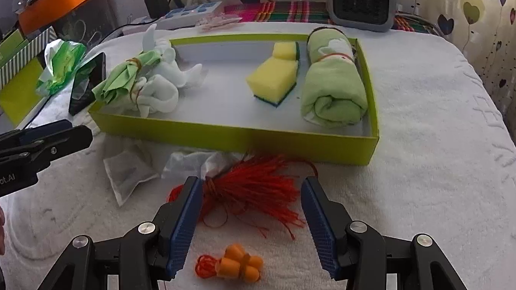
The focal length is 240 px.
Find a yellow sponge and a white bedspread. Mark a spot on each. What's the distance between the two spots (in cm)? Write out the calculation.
Yellow sponge: pixel (271, 82), depth ≈ 20.0 cm
White bedspread: pixel (445, 174), depth ≈ 14.0 cm
Offset across the image ≈ 16.2 cm
Depth offset = 20.0 - 14.0 = 6.0 cm
Total distance = √(offset across the image² + depth offset²) = √(16.2² + 6.0²) = 17.3 cm
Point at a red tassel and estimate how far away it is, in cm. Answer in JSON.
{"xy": [252, 184], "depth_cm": 14.7}
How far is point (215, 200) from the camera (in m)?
0.157
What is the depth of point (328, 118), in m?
0.178
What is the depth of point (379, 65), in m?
0.246
